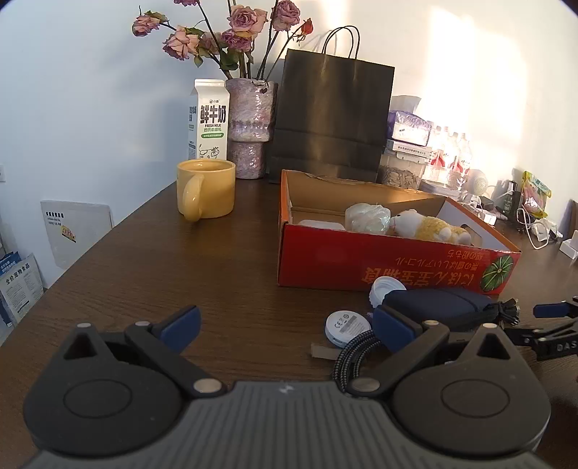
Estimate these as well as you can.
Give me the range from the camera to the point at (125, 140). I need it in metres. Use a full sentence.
Measured from the camera, the point at (125, 140) is 0.689 meters away.
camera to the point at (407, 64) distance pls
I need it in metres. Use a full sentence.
Relative to the camera, the point at (407, 64) sits at a depth of 0.574 meters.
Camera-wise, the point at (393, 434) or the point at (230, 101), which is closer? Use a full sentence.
Out of the point at (393, 434) and the point at (230, 101), closest to the camera is the point at (393, 434).
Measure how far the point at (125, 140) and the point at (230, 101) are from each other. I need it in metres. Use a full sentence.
As the crow flies, the point at (125, 140) to the point at (230, 101) is 0.407 meters.
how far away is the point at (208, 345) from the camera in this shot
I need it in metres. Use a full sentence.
Looking through the camera, the point at (208, 345) is about 0.198 meters away.
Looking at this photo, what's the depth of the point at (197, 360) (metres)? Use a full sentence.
Relative to the camera, the point at (197, 360) sits at a depth of 0.183 meters.
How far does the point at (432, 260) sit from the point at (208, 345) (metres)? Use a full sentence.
The point at (208, 345) and the point at (432, 260) sit about 0.236 meters from each other.
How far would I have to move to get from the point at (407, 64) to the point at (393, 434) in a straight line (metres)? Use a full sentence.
A straight line from the point at (407, 64) to the point at (393, 434) would be 0.810 meters long.
